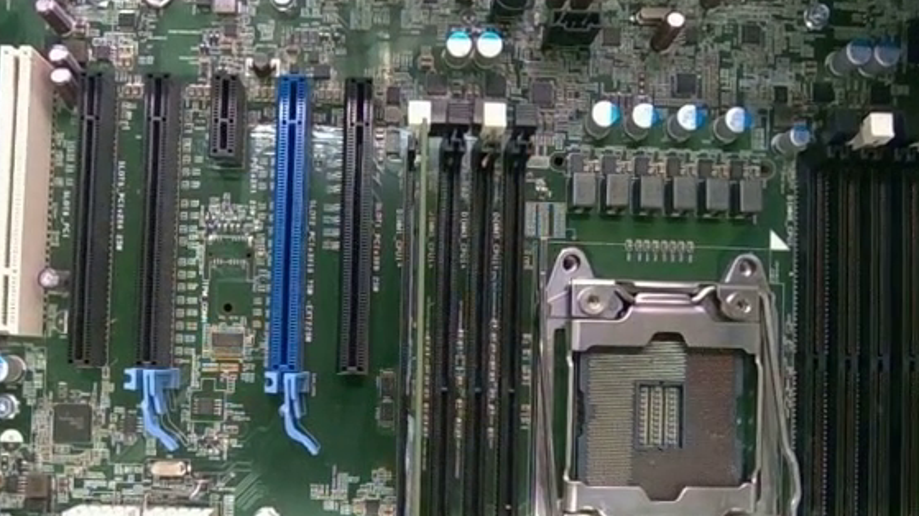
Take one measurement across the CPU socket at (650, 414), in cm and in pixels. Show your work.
Real size ≈ 7.8 cm
Edges: (535, 414), (786, 416)
Size in the image = √((786 - 535)² + (416 - 414)²) = 251 px
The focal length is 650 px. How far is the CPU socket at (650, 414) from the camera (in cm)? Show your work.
Depth = focal length · real size / size in the image = 650 · 7.8 / 251 = 20.2 cm
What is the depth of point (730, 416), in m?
0.201
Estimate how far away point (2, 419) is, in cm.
20.1
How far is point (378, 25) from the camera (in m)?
0.206
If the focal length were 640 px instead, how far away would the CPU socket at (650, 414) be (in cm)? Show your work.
Depth = focal length · real size / size in the image = 640 · 7.8 / 251 = 19.9 cm
